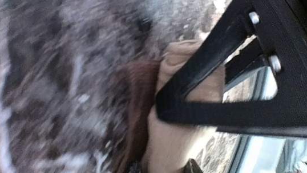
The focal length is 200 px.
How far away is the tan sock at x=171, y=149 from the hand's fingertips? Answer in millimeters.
13 millimeters away.

